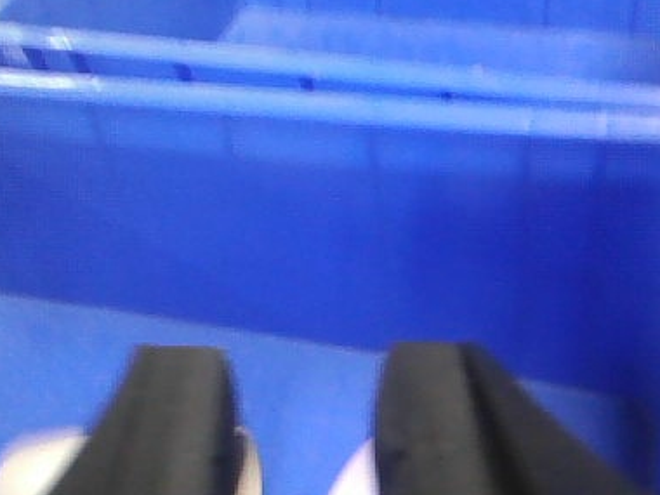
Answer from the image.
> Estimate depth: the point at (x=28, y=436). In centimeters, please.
44.4 cm
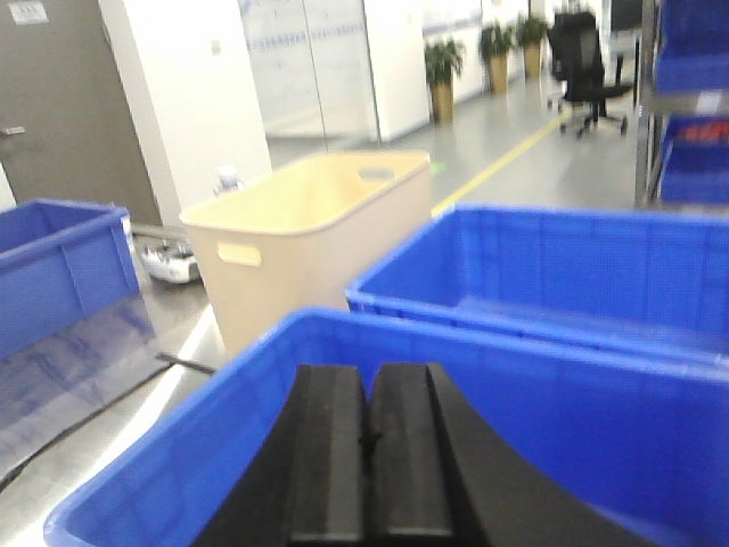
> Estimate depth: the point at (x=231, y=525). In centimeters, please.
7.4 cm
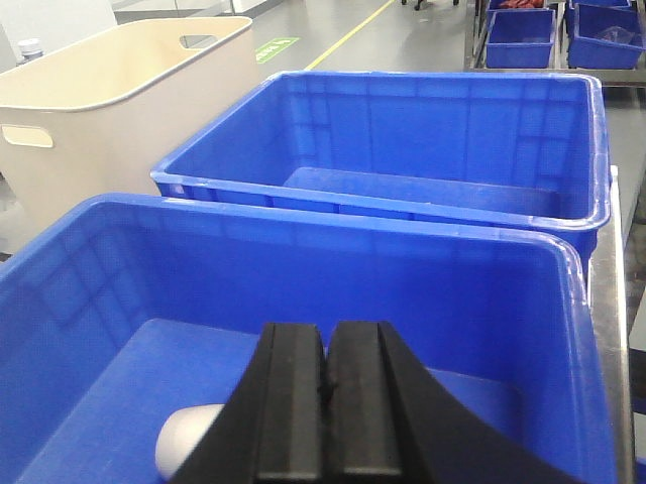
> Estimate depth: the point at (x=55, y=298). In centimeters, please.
43.0 cm
